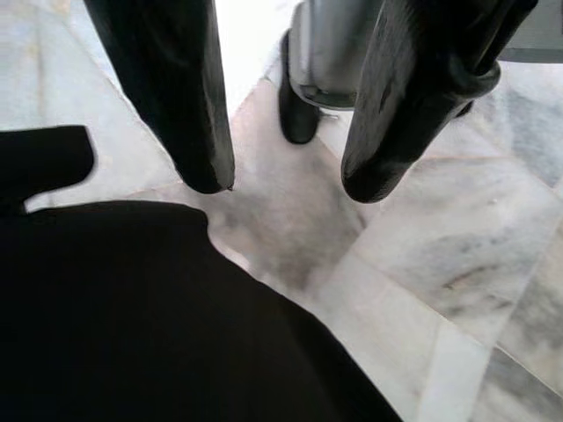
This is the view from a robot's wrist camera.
lens-to-point (459, 364) distance (millimetres): 687
estimated depth of point (245, 140) (millimetres): 619
depth at point (468, 193) (millimetres): 648
lens-to-point (298, 170) distance (millimetres): 630
depth to point (272, 31) (millimetres): 596
